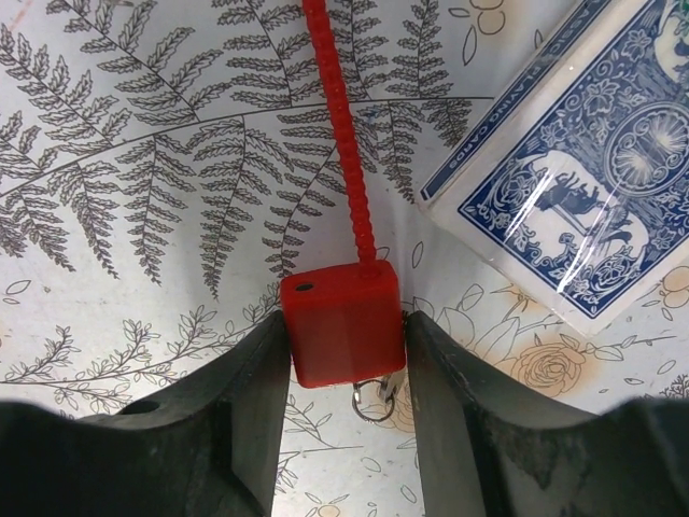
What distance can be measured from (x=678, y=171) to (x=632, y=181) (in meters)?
0.011

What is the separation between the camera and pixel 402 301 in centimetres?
14.9

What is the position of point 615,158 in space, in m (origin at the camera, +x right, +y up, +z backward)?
(0.066, 0.024, -0.111)

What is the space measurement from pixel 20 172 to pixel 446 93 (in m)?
0.116

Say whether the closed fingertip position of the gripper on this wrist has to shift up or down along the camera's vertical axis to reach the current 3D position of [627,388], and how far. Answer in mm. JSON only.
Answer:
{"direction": "down", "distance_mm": 28}

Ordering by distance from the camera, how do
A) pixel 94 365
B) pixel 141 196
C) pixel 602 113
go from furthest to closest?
pixel 94 365 → pixel 141 196 → pixel 602 113

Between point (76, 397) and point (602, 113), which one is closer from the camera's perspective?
point (602, 113)

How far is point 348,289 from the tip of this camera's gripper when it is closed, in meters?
0.021

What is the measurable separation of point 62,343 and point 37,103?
0.076m

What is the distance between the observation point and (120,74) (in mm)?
117

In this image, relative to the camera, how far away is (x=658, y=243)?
4.77 inches

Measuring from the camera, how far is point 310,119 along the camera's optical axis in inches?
4.84

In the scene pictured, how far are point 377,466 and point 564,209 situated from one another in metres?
0.124

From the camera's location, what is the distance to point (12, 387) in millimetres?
160

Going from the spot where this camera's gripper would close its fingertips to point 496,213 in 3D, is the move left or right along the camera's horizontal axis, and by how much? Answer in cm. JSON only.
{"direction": "right", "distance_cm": 3.7}

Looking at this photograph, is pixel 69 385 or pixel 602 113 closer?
pixel 602 113

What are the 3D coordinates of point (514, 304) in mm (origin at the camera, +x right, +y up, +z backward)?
(55, -15, -151)

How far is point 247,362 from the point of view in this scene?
9.8 centimetres

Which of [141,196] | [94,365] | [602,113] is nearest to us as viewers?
[602,113]

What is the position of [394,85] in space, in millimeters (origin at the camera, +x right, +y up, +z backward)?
(13, 44, -120)

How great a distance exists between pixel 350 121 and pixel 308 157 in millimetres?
16

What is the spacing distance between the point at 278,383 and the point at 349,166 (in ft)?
0.205

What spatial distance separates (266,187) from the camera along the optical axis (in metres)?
0.131

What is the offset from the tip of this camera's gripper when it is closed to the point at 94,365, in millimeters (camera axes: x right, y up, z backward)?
(-86, -16, -8)

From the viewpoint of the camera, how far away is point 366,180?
131mm

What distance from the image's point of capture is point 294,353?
0.341ft

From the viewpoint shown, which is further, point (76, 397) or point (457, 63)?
point (76, 397)
